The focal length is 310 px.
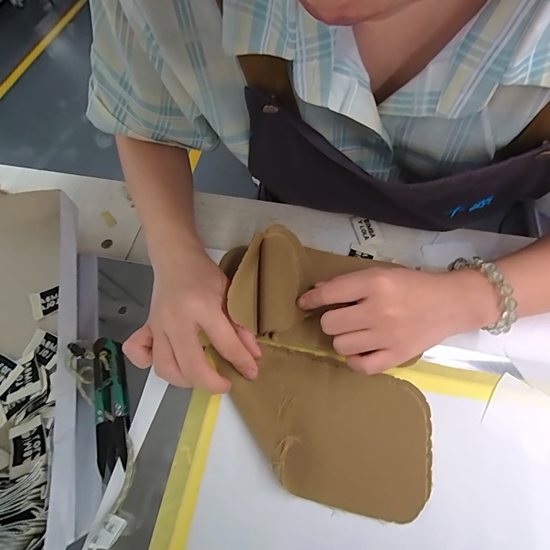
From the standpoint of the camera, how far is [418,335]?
228mm

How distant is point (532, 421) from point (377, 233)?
0.684ft

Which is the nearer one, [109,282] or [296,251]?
[296,251]

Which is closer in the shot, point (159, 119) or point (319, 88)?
point (319, 88)

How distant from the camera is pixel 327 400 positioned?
24.8 cm

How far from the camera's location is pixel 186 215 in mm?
311

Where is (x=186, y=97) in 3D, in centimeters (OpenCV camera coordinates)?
(-7.2, -14.3, 24.7)

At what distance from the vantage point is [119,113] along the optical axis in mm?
291

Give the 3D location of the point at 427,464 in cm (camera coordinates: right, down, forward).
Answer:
(11.4, 14.2, 22.9)

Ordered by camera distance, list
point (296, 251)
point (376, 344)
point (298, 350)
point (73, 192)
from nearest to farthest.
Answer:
point (376, 344)
point (298, 350)
point (296, 251)
point (73, 192)

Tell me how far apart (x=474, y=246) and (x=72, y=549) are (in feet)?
1.454

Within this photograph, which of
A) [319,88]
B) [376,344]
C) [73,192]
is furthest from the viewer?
[73,192]

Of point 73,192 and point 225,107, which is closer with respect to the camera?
point 225,107

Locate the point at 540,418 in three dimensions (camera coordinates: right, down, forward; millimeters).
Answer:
(209, 113, 241)

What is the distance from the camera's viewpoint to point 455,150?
8.84 inches

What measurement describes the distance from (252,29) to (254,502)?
0.320 metres

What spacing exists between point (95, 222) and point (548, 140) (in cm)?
42.4

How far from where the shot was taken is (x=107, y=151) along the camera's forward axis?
168.4 cm

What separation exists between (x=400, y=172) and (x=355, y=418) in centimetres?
21.5

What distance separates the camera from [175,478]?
23.0 cm

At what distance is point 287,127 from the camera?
0.808 ft

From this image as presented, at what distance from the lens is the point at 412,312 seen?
0.225m

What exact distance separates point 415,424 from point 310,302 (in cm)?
12.6
